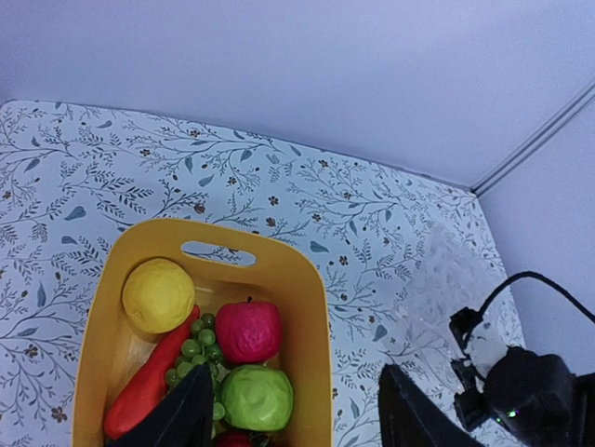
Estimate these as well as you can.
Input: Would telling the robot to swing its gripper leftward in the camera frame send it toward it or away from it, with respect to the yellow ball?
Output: Toward it
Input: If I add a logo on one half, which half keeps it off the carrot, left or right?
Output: Right
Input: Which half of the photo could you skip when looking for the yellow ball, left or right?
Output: Right
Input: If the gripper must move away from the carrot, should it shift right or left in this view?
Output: Right
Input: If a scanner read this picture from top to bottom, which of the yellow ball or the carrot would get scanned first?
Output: The yellow ball
